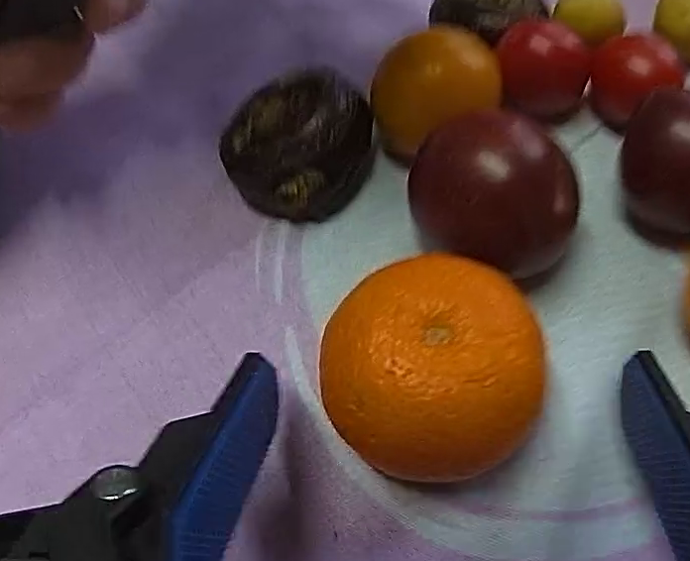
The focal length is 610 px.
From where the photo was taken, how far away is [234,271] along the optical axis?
166 millimetres

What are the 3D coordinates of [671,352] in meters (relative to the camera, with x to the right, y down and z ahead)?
(0.078, 0.019, 0.132)

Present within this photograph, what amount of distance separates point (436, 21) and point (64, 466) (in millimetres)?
178

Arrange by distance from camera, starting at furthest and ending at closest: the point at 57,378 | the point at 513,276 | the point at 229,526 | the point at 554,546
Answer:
the point at 57,378
the point at 513,276
the point at 554,546
the point at 229,526

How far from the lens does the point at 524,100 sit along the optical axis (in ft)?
0.548

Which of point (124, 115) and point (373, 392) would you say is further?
point (124, 115)

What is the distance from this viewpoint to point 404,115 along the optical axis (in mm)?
156

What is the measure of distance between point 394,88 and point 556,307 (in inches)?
2.82

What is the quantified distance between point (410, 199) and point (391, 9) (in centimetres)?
11.1

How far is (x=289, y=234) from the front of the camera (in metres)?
0.169

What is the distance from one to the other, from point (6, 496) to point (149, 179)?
107 mm

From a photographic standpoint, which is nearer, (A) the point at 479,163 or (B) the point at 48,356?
(A) the point at 479,163

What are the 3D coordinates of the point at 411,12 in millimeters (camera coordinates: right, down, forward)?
(23, -100, 212)

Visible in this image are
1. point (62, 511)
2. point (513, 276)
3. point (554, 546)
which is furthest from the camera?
point (513, 276)

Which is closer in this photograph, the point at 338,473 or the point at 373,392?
the point at 373,392

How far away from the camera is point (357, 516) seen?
0.417 feet

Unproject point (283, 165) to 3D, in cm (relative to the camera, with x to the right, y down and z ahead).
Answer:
(-1.6, -3.0, 15.7)

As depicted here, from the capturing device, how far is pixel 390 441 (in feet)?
0.353

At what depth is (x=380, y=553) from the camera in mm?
122

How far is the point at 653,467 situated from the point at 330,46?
175mm

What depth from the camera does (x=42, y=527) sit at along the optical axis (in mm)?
79

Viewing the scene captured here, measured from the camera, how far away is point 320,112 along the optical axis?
0.523ft
